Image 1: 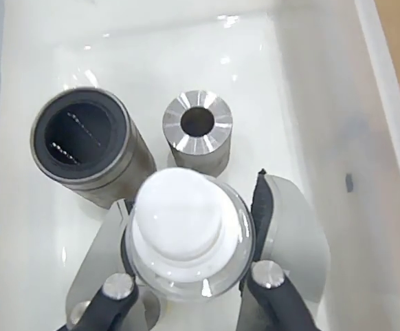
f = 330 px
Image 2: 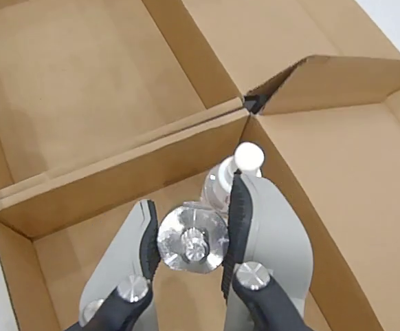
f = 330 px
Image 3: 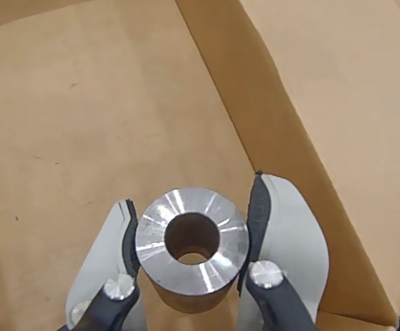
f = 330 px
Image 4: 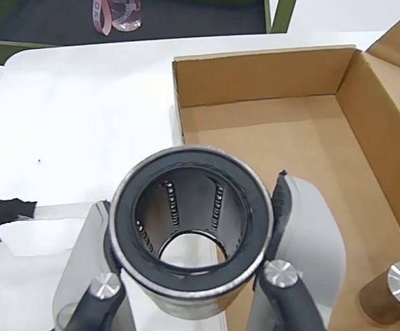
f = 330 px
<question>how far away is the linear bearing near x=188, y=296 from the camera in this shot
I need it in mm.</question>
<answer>around 95 mm</answer>
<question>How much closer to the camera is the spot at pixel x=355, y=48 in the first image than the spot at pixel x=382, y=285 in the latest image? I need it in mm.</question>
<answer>94 mm</answer>
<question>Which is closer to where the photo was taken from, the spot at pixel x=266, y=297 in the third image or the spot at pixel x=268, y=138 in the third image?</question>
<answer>the spot at pixel x=266, y=297 in the third image</answer>
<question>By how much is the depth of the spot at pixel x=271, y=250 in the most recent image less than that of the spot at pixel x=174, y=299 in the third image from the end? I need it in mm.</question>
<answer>167 mm</answer>
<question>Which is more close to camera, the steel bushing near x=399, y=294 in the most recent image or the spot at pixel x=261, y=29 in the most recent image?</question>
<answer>the steel bushing near x=399, y=294 in the most recent image</answer>
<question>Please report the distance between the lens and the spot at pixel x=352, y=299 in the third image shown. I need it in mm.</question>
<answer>around 154 mm</answer>
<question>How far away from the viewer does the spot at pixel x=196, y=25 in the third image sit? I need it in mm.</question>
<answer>around 241 mm</answer>
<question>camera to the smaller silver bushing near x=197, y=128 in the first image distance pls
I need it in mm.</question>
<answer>around 190 mm</answer>
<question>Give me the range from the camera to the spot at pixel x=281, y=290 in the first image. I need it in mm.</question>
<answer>around 82 mm</answer>
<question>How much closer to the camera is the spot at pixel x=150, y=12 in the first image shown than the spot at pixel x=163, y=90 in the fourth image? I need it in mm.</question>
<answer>185 mm</answer>
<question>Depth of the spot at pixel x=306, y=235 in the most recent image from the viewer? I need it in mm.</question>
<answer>around 97 mm</answer>
